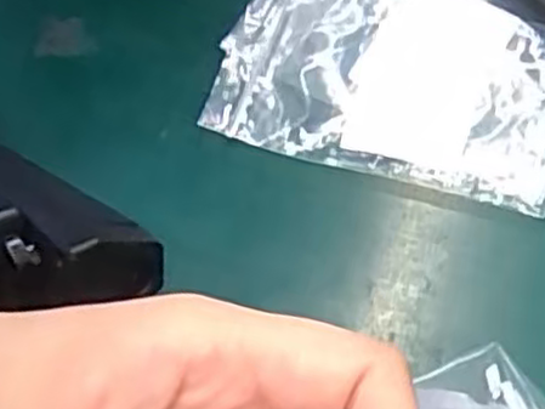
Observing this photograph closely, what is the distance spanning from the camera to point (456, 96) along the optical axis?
1.158 feet

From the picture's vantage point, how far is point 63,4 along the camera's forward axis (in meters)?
0.39

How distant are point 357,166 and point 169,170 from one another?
0.08 meters

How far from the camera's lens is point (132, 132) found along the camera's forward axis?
0.35 m

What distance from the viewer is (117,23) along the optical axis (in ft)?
1.25

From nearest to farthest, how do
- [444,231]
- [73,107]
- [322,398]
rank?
[322,398] < [444,231] < [73,107]

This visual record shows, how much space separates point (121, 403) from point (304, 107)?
209 mm

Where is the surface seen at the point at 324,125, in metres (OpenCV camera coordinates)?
(0.022, -0.032, 0.350)

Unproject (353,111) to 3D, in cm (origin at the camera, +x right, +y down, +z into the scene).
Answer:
(3.4, -3.9, 35.2)

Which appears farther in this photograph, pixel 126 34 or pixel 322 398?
pixel 126 34

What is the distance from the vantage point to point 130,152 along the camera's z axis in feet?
1.15

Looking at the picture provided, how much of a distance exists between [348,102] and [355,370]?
0.669ft

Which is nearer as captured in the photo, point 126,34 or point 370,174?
point 370,174

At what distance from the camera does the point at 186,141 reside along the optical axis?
351 mm

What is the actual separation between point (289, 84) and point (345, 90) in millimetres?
24

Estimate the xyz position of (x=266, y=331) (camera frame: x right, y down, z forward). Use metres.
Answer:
(-0.001, 0.026, 0.171)

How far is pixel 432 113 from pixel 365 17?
59mm

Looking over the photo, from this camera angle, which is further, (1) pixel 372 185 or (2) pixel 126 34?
(2) pixel 126 34

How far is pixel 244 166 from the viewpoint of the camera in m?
0.34

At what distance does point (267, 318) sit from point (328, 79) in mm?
203

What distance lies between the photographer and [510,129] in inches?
13.50

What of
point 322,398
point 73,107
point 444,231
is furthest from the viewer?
point 73,107

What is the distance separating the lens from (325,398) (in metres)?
0.17
